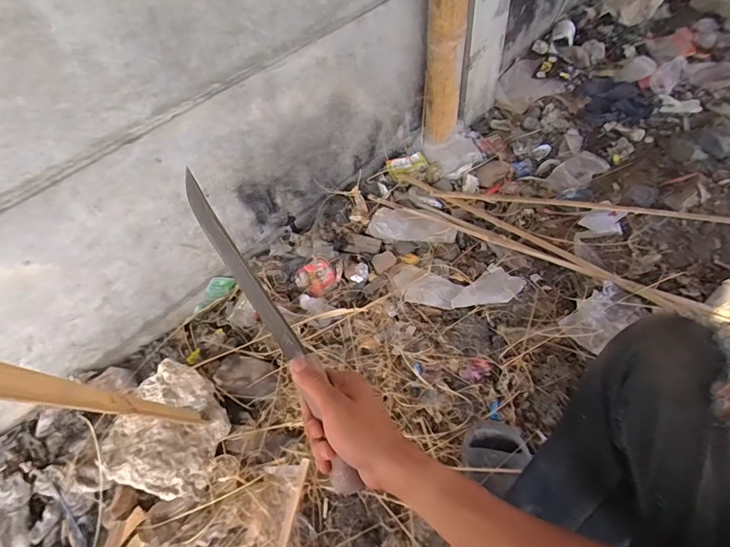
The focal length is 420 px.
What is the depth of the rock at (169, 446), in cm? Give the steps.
Endpoints: (193, 368), (143, 491)
True size ≈ 25.2 cm
Apparent size = sqrt((193 - 143)^2 + (491 - 368)^2) = 133 px
Depth = focal length * true size / apparent size = 420 * 25.2 / 133 = 79.6 cm
